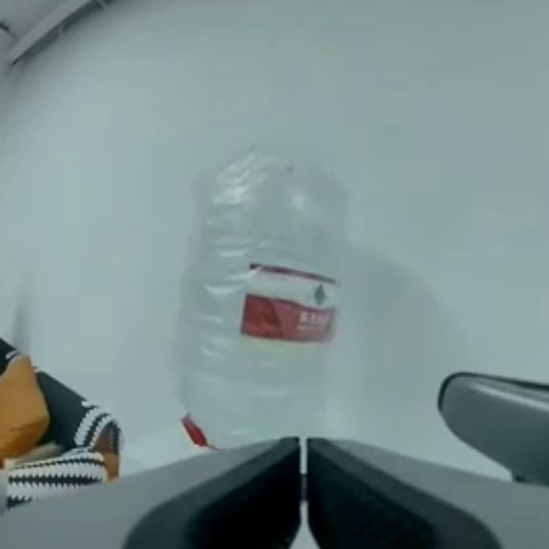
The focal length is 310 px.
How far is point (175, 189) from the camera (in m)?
0.869
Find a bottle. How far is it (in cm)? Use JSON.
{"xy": [261, 283], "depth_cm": 41.1}
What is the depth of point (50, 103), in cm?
131.3
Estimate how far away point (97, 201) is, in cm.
100.5
